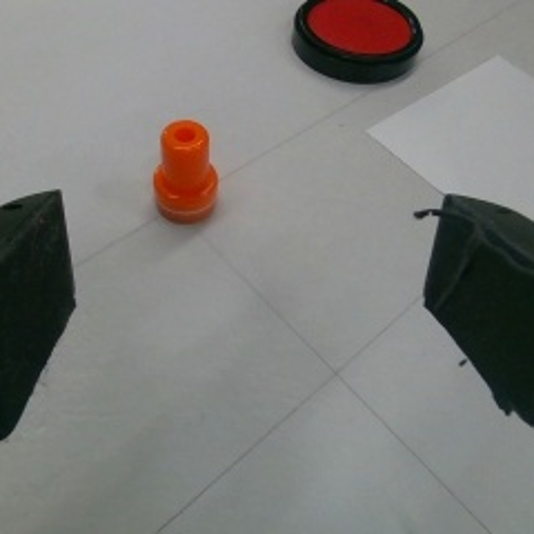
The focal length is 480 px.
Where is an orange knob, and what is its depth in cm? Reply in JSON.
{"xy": [188, 176], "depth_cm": 18.0}
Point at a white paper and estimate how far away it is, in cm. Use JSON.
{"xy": [503, 145], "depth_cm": 22.8}
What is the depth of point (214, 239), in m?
0.193
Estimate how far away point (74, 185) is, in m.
0.204
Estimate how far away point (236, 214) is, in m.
0.200
